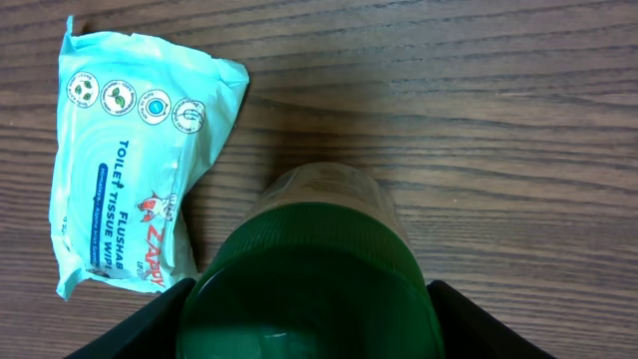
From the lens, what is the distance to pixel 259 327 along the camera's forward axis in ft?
0.22

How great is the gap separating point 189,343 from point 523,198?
5.76 inches

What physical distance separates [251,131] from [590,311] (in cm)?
18.5

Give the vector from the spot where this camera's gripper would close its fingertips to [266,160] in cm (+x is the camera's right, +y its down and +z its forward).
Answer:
(-2.3, -4.3, 5.8)

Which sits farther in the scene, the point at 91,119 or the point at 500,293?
the point at 500,293

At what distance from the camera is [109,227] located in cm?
13.4

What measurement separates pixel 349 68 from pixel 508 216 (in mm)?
100

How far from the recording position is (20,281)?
182 mm

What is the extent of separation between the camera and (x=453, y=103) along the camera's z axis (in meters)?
0.14

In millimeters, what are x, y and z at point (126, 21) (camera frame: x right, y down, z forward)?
(-85, -70, 143)

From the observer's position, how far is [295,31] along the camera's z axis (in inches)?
5.45

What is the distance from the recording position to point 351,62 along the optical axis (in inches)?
5.48

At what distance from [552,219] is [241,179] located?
0.15 metres

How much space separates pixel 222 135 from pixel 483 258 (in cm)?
13.5

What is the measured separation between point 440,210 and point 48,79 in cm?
19.6

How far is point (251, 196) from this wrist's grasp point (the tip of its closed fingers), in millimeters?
75

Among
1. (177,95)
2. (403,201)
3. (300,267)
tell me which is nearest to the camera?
(300,267)

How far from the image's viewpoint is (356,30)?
0.14 m

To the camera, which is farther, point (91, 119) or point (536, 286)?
point (536, 286)

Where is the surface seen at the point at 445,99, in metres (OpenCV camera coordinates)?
(0.056, -0.034, 0.139)

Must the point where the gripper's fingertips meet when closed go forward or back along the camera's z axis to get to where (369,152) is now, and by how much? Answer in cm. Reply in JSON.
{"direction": "forward", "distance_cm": 5.3}

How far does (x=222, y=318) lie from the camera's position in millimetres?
68

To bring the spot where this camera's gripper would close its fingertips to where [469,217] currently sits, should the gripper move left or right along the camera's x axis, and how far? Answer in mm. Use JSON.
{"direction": "right", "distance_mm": 72}

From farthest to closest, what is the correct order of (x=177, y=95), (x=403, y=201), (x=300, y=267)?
1. (x=403, y=201)
2. (x=177, y=95)
3. (x=300, y=267)

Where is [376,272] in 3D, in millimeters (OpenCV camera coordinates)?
(12, 19, 65)

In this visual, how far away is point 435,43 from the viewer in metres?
0.14

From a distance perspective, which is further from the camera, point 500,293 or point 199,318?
point 500,293
